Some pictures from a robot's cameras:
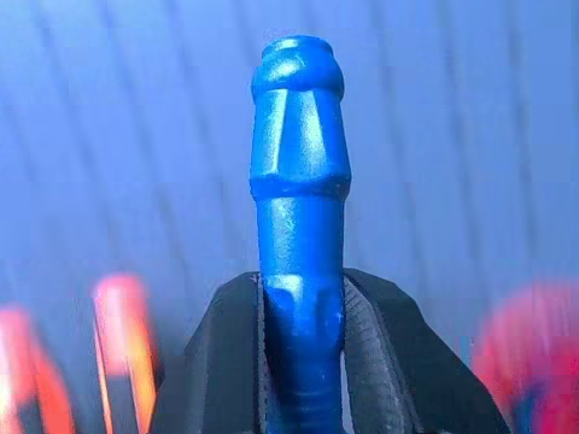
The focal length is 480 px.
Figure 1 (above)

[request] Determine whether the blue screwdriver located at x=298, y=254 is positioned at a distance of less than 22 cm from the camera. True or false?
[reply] True.
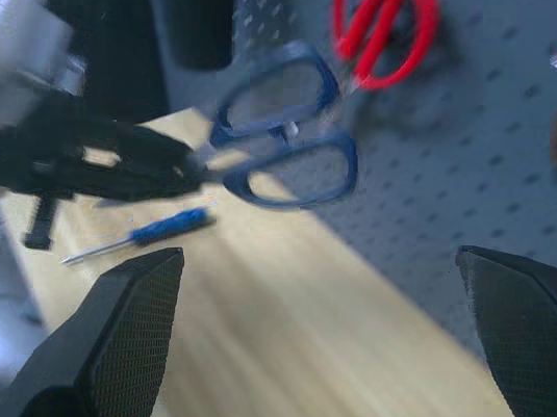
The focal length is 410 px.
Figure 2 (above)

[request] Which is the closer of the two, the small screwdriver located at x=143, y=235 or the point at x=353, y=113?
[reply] The point at x=353, y=113.
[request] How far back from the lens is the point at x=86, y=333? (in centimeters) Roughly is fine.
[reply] About 7 cm.
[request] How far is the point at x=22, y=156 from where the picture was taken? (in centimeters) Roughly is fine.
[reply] About 19 cm.
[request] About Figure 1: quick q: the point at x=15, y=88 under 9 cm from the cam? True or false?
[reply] False.
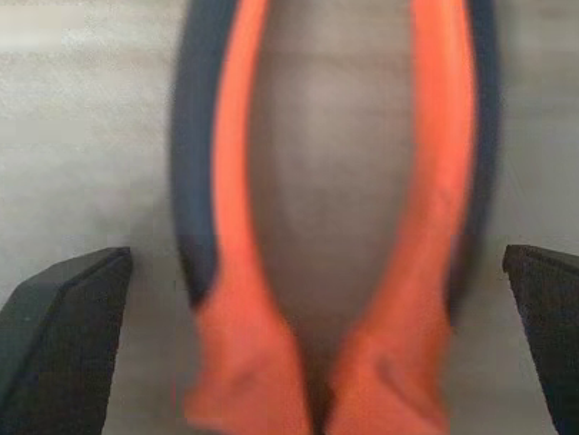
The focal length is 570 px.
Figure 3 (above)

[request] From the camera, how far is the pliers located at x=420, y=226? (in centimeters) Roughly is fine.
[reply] About 9 cm.
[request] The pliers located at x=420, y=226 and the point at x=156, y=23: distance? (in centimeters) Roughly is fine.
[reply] About 6 cm.
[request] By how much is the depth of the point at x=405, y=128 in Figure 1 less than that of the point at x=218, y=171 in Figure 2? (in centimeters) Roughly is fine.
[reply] 3 cm.
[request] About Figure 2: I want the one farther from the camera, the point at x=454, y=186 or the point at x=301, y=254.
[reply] The point at x=301, y=254.
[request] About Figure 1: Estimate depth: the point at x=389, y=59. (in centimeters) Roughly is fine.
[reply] About 20 cm.
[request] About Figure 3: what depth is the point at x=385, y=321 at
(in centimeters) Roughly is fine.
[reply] About 9 cm.
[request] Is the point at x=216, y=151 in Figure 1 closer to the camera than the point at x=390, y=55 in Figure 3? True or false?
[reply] False.
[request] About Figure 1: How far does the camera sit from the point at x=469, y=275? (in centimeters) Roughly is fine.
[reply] About 21 cm.
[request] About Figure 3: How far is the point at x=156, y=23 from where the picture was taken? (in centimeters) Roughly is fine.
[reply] About 10 cm.
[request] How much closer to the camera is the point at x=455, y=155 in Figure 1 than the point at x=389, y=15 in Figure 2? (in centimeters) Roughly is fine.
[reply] 4 cm.
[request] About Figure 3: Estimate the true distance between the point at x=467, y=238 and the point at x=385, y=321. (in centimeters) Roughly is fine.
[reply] About 2 cm.
